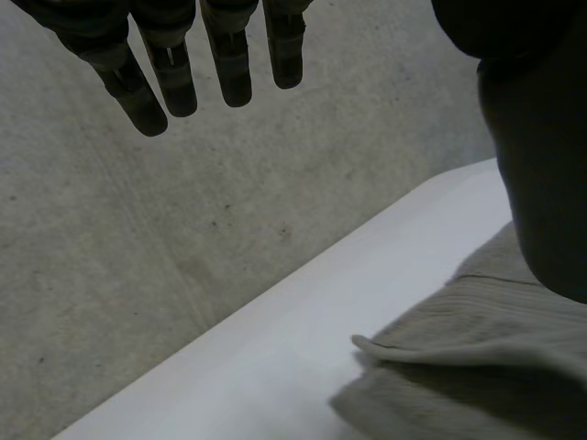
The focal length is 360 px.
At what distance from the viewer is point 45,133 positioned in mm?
526

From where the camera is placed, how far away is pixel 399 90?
0.878 m

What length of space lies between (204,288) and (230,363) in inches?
8.13

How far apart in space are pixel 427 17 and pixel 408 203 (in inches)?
22.33

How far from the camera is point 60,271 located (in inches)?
20.37

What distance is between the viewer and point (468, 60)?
1.019m

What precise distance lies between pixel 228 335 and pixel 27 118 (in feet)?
1.412

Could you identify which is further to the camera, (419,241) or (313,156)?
(313,156)

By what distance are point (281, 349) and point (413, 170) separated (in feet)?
2.043

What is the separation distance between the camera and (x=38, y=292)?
503mm

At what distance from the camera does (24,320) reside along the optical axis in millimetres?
492

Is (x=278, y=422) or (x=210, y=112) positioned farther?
(x=210, y=112)

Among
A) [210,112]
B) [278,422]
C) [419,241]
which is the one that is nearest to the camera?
[278,422]

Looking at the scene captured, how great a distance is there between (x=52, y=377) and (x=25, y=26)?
511 millimetres

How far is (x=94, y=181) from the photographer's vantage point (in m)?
0.550

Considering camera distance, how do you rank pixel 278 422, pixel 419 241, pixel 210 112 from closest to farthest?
pixel 278 422
pixel 419 241
pixel 210 112

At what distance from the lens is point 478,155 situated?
996 mm

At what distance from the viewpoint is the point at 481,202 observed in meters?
0.507

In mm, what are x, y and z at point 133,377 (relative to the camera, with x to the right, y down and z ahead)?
(-245, 235, 544)

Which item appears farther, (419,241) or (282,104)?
(282,104)

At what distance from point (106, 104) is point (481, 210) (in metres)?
0.582

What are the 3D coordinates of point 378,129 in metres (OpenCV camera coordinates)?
(0.194, -0.216, 0.832)

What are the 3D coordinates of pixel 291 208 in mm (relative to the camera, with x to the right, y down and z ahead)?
(-6, -28, 704)
